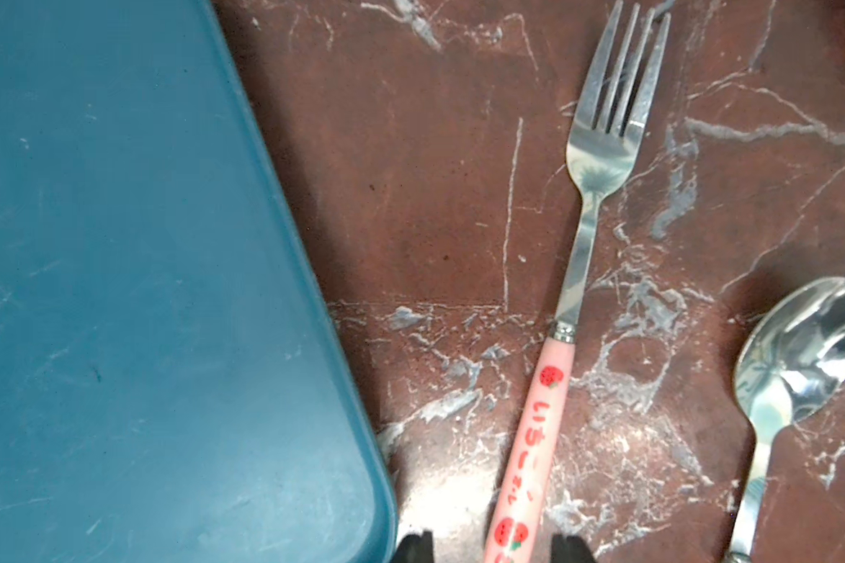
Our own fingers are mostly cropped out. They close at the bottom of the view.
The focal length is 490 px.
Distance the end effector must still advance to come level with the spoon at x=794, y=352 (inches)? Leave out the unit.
2.7

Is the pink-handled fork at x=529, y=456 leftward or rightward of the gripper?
right

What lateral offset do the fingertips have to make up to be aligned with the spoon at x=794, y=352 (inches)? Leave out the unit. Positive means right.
3.8

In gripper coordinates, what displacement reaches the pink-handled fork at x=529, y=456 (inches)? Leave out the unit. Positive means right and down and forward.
(0.5, 1.2, 2.2)

